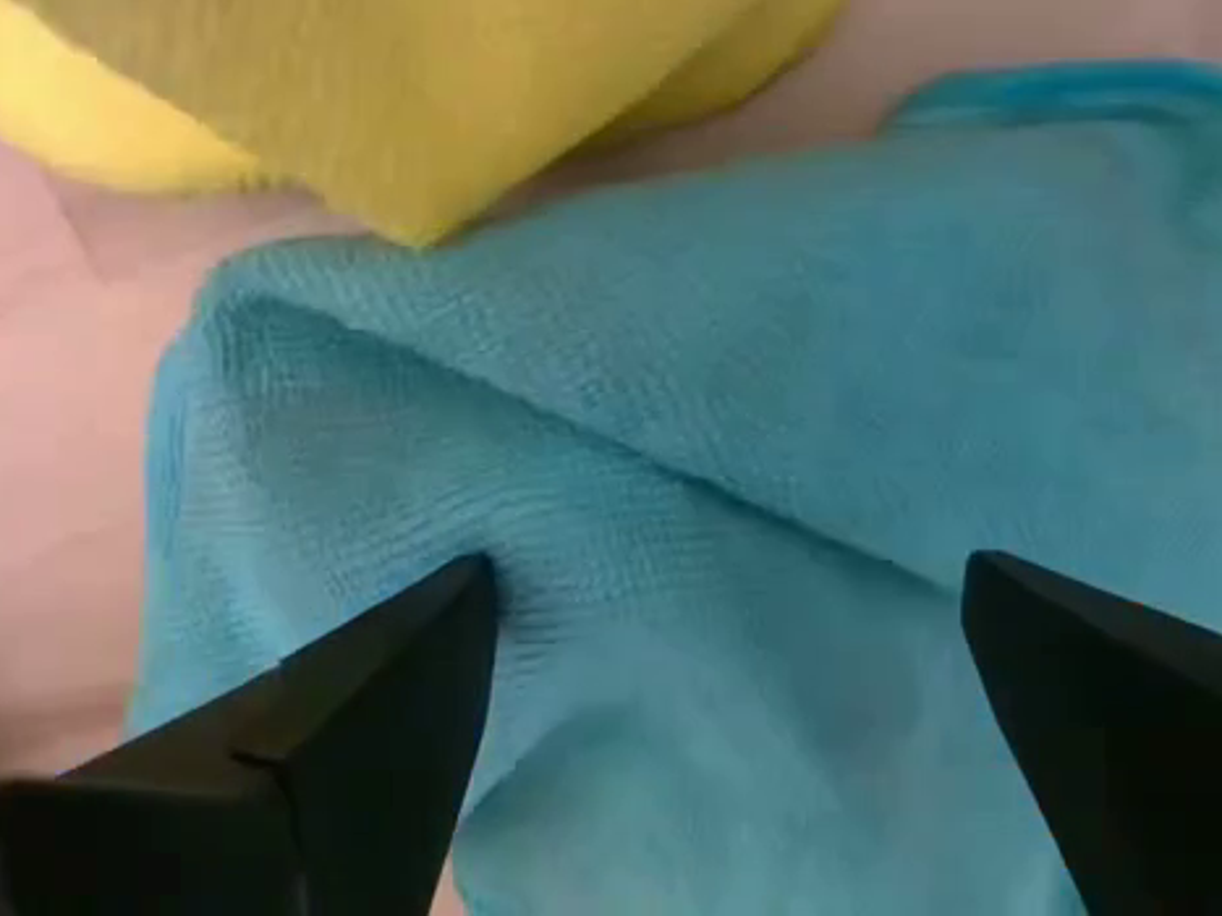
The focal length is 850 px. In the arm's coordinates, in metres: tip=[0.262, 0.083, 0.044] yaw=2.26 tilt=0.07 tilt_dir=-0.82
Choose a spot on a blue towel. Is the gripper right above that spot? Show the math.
Blue towel: at (778, 378)
Where the gripper would land: (725, 583)
Offset right in the picture ≈ 0.006 m
Offset up in the picture ≈ 0.026 m
Picture right, in the arm's axes = (cos(yaw), sin(yaw)) = (cos(2.26), sin(2.26)) = (-0.636, 0.772)
Picture up, in the arm's axes = (-sin(yaw), cos(yaw)) = (-0.772, -0.636)
Move = offset right × picture right + offset up × picture up = 0.006 × (-0.636, 0.772) + 0.026 × (-0.772, -0.636) = (-0.024, -0.012) m
Goal = tip + move = (0.262, 0.083) + (-0.024, -0.012) = (0.238, 0.071) m
Distance to move = √((-0.024)² + (-0.012)²) = 0.027 m
Lined up (within 0.02 m)? 0.027 ≥ 0.02, so no
